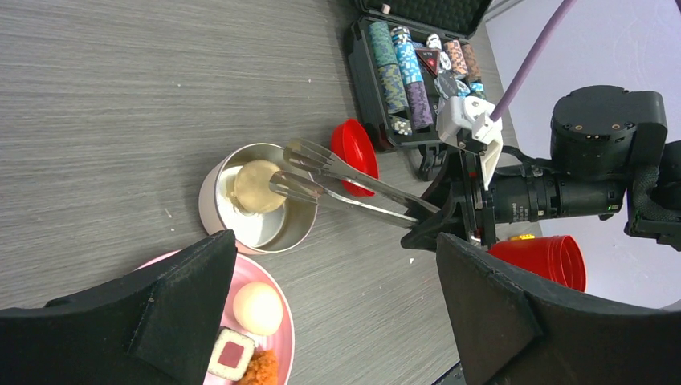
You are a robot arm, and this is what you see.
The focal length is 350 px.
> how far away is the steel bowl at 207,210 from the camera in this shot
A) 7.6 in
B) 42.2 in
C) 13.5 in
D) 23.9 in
C
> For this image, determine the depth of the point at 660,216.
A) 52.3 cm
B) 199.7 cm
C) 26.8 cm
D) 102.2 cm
C
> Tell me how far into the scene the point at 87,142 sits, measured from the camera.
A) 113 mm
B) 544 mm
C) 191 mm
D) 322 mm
D
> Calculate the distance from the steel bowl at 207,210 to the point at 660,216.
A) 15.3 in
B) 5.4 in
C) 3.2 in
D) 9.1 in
A
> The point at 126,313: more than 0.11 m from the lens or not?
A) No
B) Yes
A
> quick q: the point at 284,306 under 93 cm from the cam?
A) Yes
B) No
A
